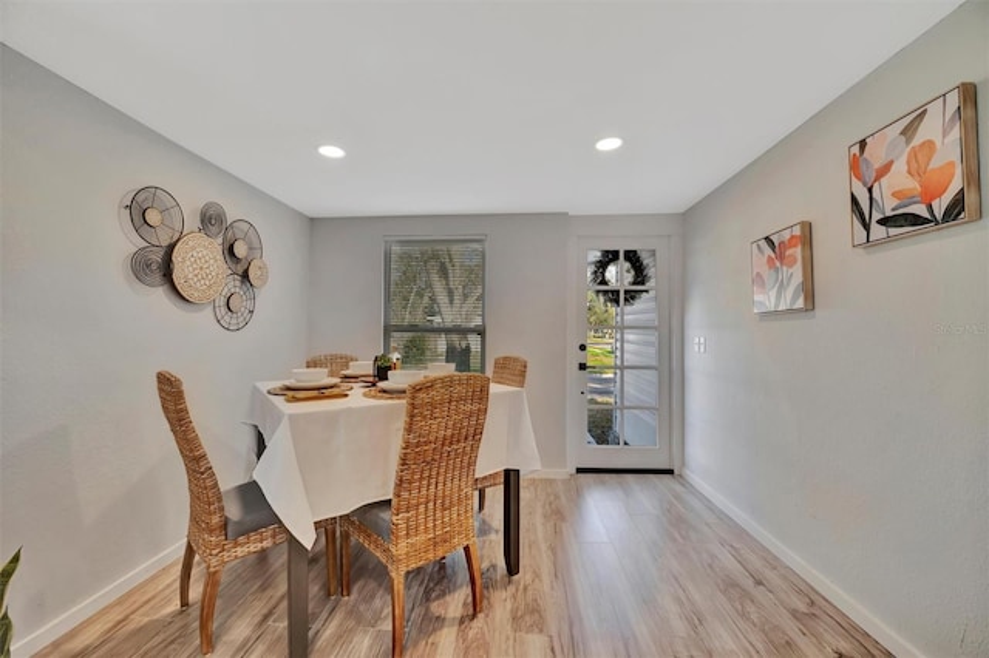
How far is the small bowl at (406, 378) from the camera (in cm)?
179.5
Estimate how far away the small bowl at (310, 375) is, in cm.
186.4
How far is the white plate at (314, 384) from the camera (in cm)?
181.3
